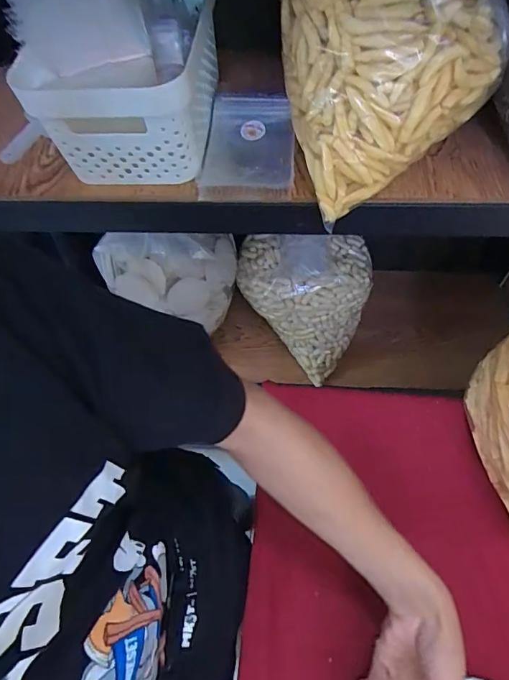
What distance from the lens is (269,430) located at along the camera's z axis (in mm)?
396

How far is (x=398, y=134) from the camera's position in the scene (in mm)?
399

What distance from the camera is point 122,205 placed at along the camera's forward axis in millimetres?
498

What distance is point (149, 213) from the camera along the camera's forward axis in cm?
50.2

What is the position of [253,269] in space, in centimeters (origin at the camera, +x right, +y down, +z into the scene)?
(-0.1, -13.2, 80.9)

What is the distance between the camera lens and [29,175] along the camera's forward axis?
527 mm

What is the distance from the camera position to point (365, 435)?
26.26 inches

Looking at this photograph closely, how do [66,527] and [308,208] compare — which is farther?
[308,208]

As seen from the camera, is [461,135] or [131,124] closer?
[131,124]

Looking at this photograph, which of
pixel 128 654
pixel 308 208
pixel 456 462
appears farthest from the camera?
pixel 456 462

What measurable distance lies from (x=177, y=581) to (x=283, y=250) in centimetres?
58.0

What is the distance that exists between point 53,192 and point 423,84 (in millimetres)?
411

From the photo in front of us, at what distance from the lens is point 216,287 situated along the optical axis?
0.797 meters

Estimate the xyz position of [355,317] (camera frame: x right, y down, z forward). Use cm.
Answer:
(19.8, -4.6, 84.8)

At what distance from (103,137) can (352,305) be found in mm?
516

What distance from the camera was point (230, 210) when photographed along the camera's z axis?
48.7cm

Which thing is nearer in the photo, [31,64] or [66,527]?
[66,527]

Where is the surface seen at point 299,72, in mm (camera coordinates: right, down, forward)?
(45, -267, 422)

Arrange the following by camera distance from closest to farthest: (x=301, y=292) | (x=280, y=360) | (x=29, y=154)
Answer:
1. (x=29, y=154)
2. (x=301, y=292)
3. (x=280, y=360)

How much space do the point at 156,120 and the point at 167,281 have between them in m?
0.363

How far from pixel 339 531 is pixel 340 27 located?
456mm

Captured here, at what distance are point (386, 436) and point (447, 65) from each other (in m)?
0.487

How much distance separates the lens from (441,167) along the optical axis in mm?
488
